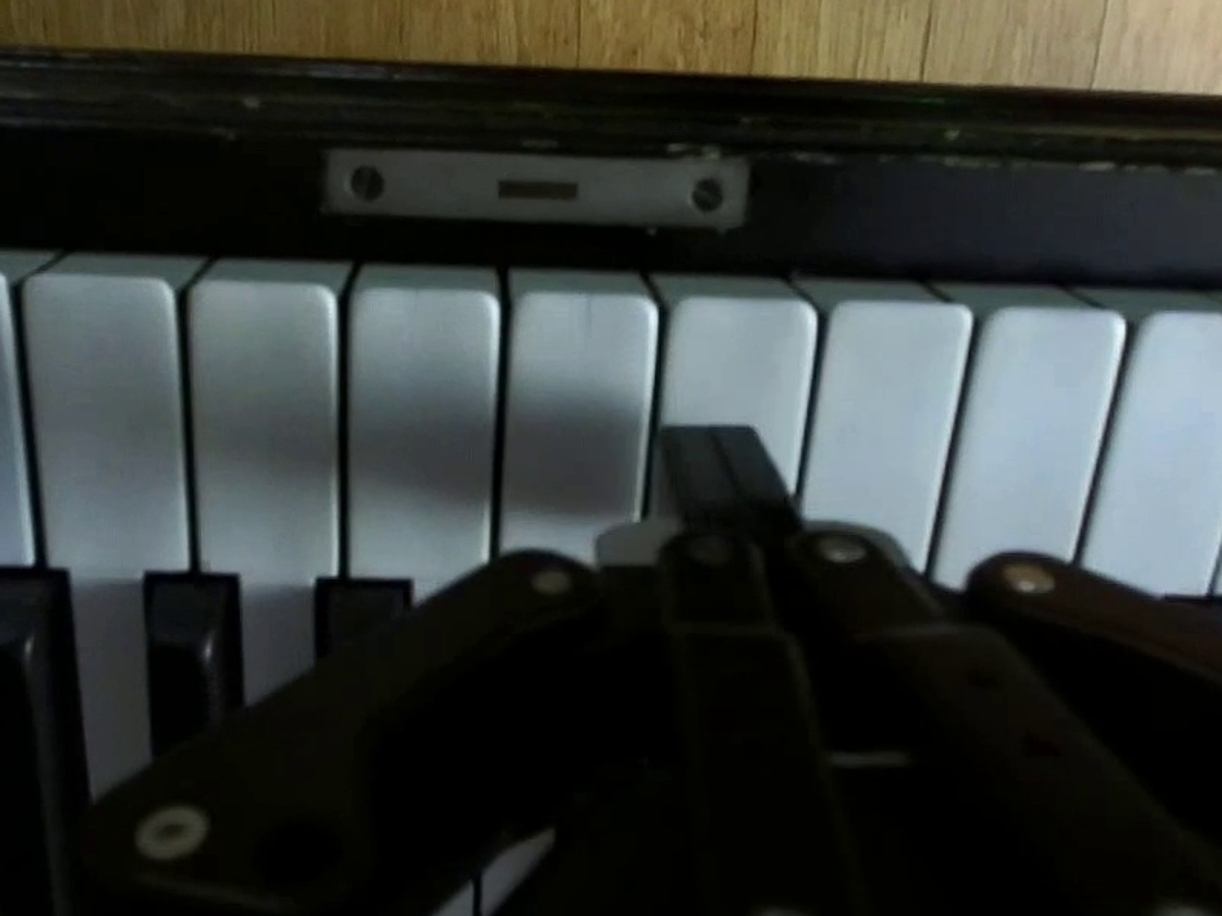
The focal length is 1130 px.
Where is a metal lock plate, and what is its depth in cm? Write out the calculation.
Position in the image: (534, 192)
Opposite edges: (327, 184), (748, 195)
Apparent size = √((748 - 327)² + (195 - 184)²) = 421 px
Actual size ≈ 6.8 cm
Distance = focal length × actual size / apparent size = 1130 × 6.8 / 421 = 18.3 cm
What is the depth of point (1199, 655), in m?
0.106
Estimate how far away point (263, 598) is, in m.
0.180
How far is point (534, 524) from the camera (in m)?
0.177
